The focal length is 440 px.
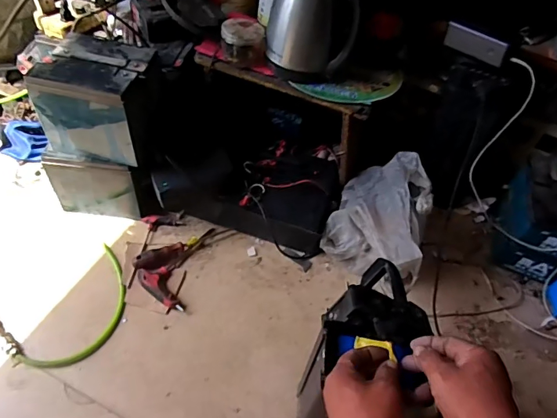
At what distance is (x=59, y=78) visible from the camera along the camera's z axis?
0.75 meters

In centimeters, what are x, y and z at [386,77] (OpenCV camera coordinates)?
(22.7, -27.8, 93.4)

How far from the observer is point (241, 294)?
906mm

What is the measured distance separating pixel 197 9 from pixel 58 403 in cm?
80.9

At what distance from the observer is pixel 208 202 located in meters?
1.03

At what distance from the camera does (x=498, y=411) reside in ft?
1.26

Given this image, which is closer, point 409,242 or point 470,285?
point 409,242

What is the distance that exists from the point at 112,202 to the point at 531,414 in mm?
945

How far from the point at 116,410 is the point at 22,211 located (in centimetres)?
53.6

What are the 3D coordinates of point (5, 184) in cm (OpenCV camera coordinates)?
(-64.4, -5.7, 104.2)

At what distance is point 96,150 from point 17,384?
1.420 ft

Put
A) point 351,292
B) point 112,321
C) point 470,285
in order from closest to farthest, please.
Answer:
point 351,292, point 112,321, point 470,285

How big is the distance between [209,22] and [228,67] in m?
0.11

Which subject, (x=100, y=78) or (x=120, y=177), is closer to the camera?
(x=100, y=78)

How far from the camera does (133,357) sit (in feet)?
2.64

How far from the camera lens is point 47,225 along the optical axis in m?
1.02

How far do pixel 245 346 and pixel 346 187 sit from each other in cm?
40.8

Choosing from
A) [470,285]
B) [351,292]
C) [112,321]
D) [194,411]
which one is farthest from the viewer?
[470,285]

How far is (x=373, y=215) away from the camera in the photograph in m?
0.88

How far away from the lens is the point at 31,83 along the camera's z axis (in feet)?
2.51

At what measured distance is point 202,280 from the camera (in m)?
0.92

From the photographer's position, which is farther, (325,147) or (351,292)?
(325,147)

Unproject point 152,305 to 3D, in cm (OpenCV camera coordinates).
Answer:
(-24.8, 19.0, 86.7)
